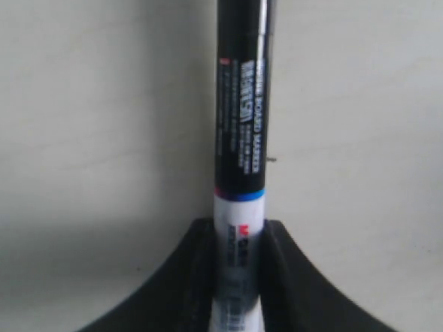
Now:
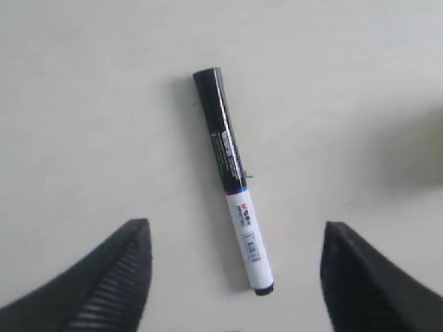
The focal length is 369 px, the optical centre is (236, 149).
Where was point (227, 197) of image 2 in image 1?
[216, 201]
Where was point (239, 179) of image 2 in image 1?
[252, 175]
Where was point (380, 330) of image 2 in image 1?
on the gripper
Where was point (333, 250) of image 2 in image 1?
on the gripper
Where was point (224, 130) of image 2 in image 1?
[252, 58]
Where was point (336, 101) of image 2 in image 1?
out of view
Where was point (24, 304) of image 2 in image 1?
on the gripper
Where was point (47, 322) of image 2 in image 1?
on the gripper
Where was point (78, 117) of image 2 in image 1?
out of view
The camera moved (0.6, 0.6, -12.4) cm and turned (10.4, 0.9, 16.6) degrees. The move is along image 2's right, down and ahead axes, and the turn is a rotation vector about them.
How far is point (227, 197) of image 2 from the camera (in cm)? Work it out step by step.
In image 1: (216, 201)
Lens distortion: small
Without the rotation = (216, 201) rotated by (-10.4, -0.9, -16.6) degrees = (236, 276)
Parallax in y = 276 - 197 = 79 px
Pixels from centre = 276 - 149 = 127 px
Depth = (focal length * move down - pixels from centre * move ahead) / parallax = (369 * 0.6 - 127 * (-12.4)) / 79 = (221.4 - (-1574.8)) / 79 = 1796.2 / 79 = 22.7 cm
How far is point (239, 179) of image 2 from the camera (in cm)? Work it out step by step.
In image 1: (252, 175)
Lens distortion: small
Without the rotation = (252, 175) rotated by (-10.4, -0.9, -16.6) degrees = (263, 238)
Parallax in y = 238 - 179 = 59 px
Pixels from centre = 238 - 149 = 89 px
Depth = (focal length * move down - pixels from centre * move ahead) / parallax = (369 * 0.6 - 89 * (-12.4)) / 59 = (221.4 - (-1103.6)) / 59 = 1325 / 59 = 22.5 cm
